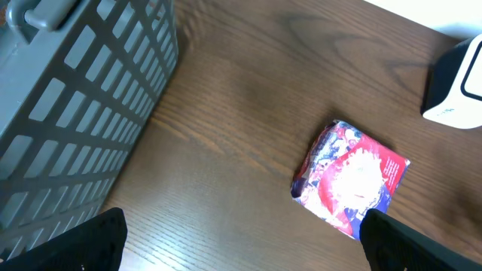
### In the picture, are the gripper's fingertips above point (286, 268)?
yes

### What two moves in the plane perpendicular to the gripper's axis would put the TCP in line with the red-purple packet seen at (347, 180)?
right 0.139 m; down 0.122 m

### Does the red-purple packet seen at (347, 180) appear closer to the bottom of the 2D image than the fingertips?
no

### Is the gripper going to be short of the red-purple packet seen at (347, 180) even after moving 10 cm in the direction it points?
yes

